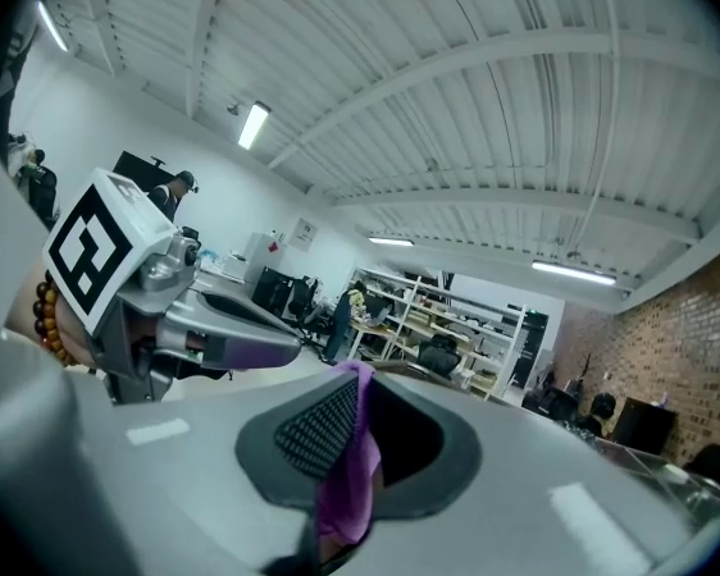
Query: So how far away from us is pixel (406, 392) in this picture (m)?
Result: 0.083 m
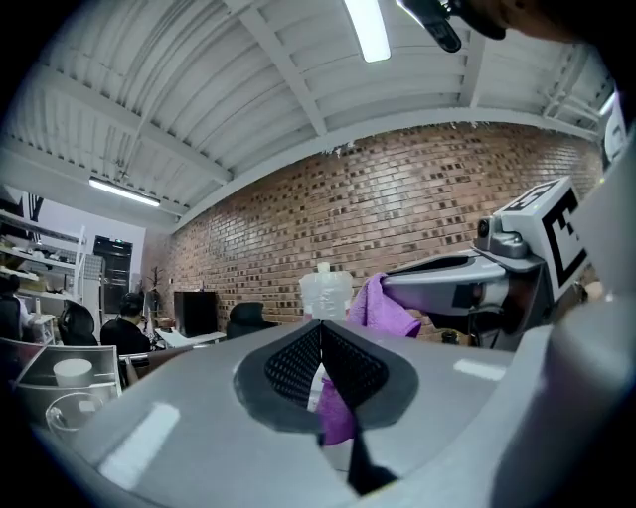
Query: So how far away from us is pixel (272, 365) in this picture (m)?
Result: 0.057 m
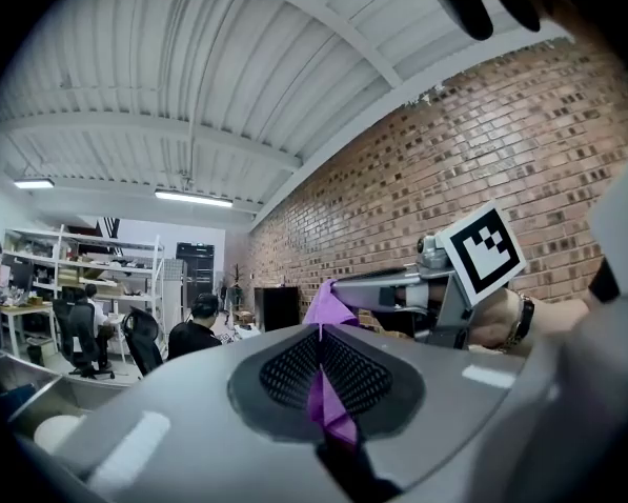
Query: So how far away from us is pixel (269, 353) in this picture (m)?
Result: 0.066 m
